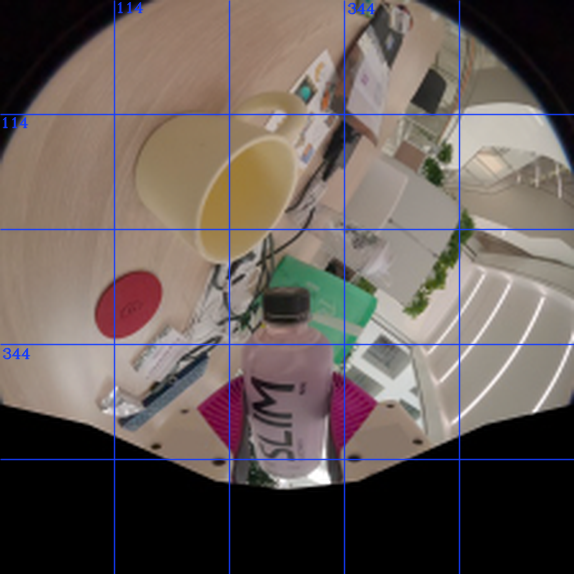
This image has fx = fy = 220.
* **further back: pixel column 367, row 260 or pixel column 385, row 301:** Pixel column 385, row 301
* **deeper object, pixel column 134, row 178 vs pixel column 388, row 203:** Pixel column 388, row 203
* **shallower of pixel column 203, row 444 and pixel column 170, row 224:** Pixel column 203, row 444
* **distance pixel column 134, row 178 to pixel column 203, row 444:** 170 mm
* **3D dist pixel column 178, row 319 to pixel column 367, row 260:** 364 mm
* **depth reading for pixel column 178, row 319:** 297 mm
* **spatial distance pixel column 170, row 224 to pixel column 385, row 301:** 7320 mm
